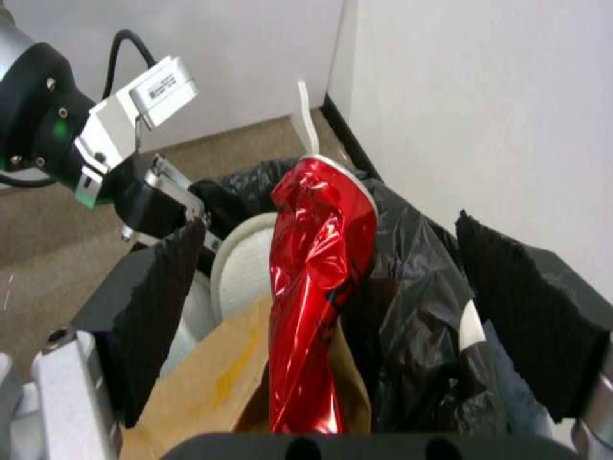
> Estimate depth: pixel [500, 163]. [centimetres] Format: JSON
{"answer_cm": 53.2}
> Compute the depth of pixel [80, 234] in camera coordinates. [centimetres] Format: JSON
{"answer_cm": 66.2}
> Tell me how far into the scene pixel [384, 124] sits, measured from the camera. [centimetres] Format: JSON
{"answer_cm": 76.4}
